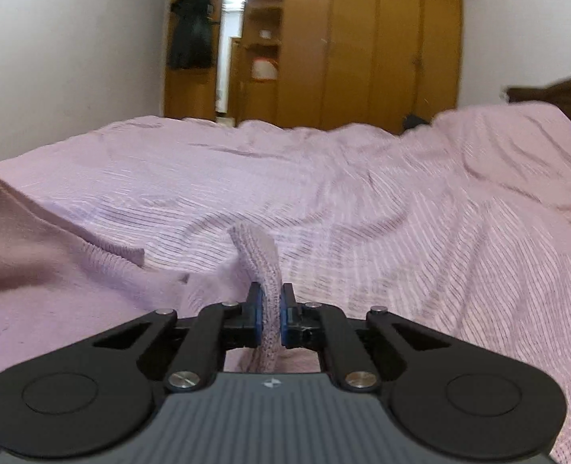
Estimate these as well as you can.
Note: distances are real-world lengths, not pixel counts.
Q: What is the direct line distance between point 327,106 and point 28,146?
A: 8.2 feet
Q: How far does point 312,69 lie from the point of view of this shot?
A: 7.9 feet
Q: Let me check the distance from point 312,69 to point 189,100.
A: 4.5 feet
